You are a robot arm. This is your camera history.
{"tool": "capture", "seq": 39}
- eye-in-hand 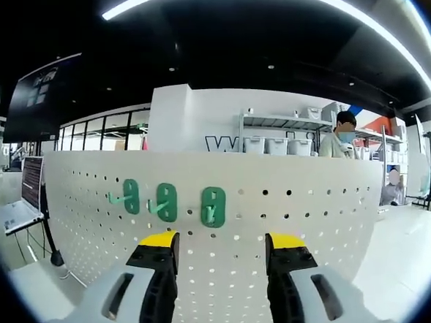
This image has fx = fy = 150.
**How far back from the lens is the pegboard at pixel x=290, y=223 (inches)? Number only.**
5.6

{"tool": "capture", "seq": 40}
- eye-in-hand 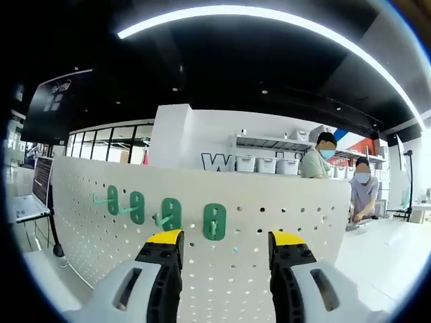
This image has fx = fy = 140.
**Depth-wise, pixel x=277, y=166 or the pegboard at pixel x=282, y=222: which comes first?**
pegboard at pixel x=282, y=222

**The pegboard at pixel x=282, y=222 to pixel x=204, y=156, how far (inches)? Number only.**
102.9

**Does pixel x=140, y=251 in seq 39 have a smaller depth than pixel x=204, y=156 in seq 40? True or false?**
true

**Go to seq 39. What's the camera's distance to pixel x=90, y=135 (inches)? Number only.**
146.8

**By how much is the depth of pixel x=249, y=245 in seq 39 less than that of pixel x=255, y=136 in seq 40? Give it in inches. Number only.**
80.3

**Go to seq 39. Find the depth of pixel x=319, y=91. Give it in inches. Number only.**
92.7

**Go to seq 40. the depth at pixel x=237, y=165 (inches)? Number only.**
82.5

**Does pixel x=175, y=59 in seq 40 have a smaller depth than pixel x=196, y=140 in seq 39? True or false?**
true

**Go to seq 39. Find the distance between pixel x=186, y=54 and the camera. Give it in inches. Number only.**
79.5

